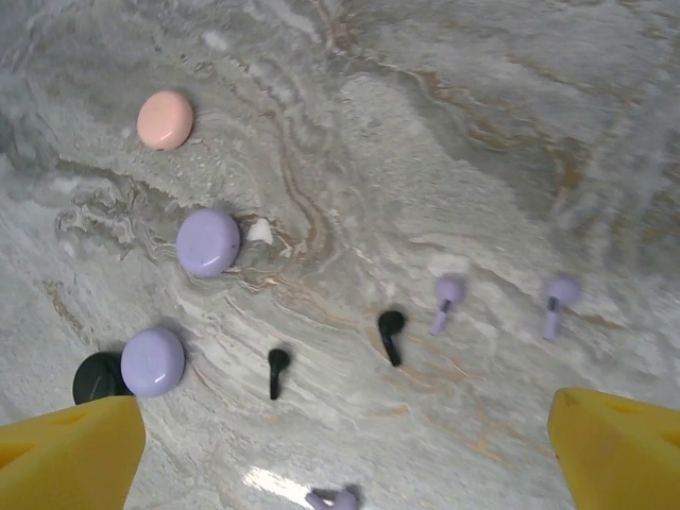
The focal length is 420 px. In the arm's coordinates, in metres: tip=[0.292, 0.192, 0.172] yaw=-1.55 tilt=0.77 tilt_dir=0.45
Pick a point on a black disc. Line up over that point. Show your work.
Black disc: pixel (98, 377)
Going straight down, the gripper lands at: (449, 379)
Offset right in the picture: about -0.251 m
Offset up in the picture: about 0.001 m
Picture right, in the arm's axes = (cos(yaw), sin(yaw)) = (cos(-1.55), sin(-1.55)) = (0.021, -1.000)
Picture up, in the arm's axes = (-sin(yaw), cos(yaw)) = (1.000, 0.021)
Move = offset right * picture right + offset up * picture up = -0.251 * (0.021, -1.000) + 0.001 * (1.000, 0.021) = (-0.004, 0.251) m
New position = tip + move = (0.292, 0.192) + (-0.004, 0.251) = (0.288, 0.443) m
Length of the move = sqrt((-0.004)^2 + 0.251^2) = 0.251 m
Lined up before the move (within 0.02 m)? 0.251 >= 0.02, so no
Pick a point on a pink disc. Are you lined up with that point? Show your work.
Pink disc: pixel (165, 119)
Going straight down, the gripper lands at: (449, 379)
Offset right in the picture: about -0.201 m
Offset up in the picture: about 0.198 m
Picture right, in the arm's axes = (cos(yaw), sin(yaw)) = (cos(-1.55), sin(-1.55)) = (0.021, -1.000)
Picture up, in the arm's axes = (-sin(yaw), cos(yaw)) = (1.000, 0.021)
Move = offset right * picture right + offset up * picture up = -0.201 * (0.021, -1.000) + 0.198 * (1.000, 0.021) = (0.194, 0.205) m
New position = tip + move = (0.292, 0.192) + (0.194, 0.205) = (0.486, 0.397) m
Length of the move = sqrt(0.194^2 + 0.205^2) = 0.282 m
Lined up (within 0.02 m)? 0.282 >= 0.02, so no
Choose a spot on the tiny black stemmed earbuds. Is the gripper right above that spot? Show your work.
Tiny black stemmed earbuds: pixel (391, 335)
Going straight down, the gripper lands at: (449, 379)
Offset right in the picture: about -0.030 m
Offset up in the picture: about 0.026 m
Picture right, in the arm's axes = (cos(yaw), sin(yaw)) = (cos(-1.55), sin(-1.55)) = (0.021, -1.000)
Picture up, in the arm's axes = (-sin(yaw), cos(yaw)) = (1.000, 0.021)
Move = offset right * picture right + offset up * picture up = -0.030 * (0.021, -1.000) + 0.026 * (1.000, 0.021) = (0.025, 0.031) m
New position = tip + move = (0.292, 0.192) + (0.025, 0.031) = (0.317, 0.223) m
Length of the move = sqrt(0.025^2 + 0.031^2) = 0.040 m
Lined up (within 0.02 m)? 0.040 >= 0.02, so no
